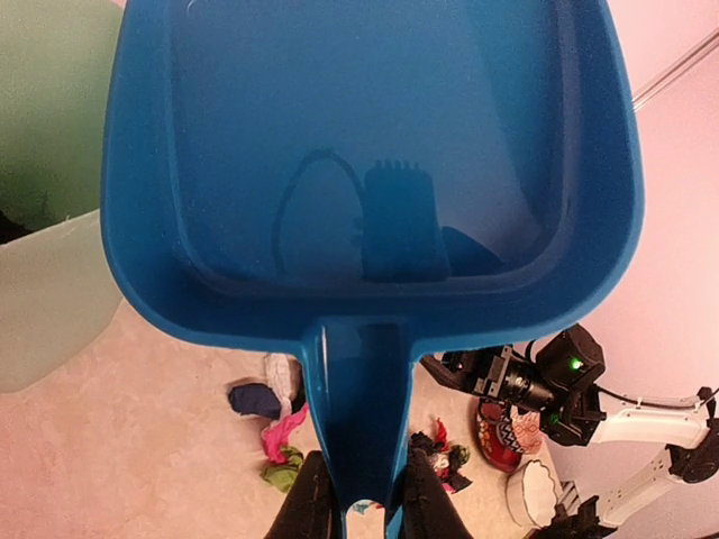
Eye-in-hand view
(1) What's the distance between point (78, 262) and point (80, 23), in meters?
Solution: 0.213 m
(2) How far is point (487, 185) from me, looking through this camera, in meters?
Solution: 0.090 m
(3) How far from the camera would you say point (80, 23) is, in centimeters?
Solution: 21.3 cm
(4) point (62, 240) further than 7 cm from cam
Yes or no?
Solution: yes
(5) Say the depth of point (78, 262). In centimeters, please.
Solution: 16.1 cm
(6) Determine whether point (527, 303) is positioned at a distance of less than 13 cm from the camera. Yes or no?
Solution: yes
